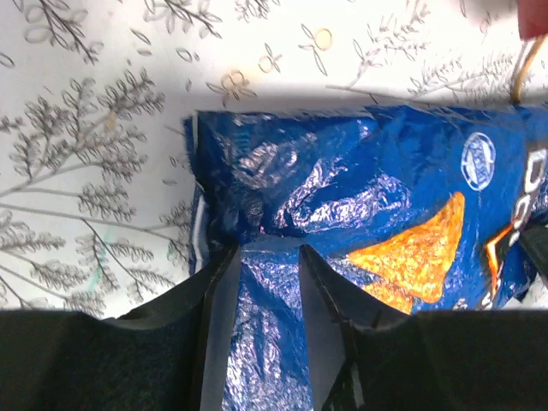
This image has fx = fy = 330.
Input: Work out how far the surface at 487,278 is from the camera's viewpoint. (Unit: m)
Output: The camera is 0.213 meters from the surface at 487,278.
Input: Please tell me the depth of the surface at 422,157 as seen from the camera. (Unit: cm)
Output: Somewhere near 15.1 centimeters.
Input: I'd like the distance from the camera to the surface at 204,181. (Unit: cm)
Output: The depth is 12.0 centimeters.
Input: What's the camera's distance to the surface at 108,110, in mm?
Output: 106 millimeters, roughly.
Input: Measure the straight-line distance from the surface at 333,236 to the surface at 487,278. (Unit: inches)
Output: approx 5.4 inches
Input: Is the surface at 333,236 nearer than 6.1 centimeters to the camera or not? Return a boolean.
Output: false
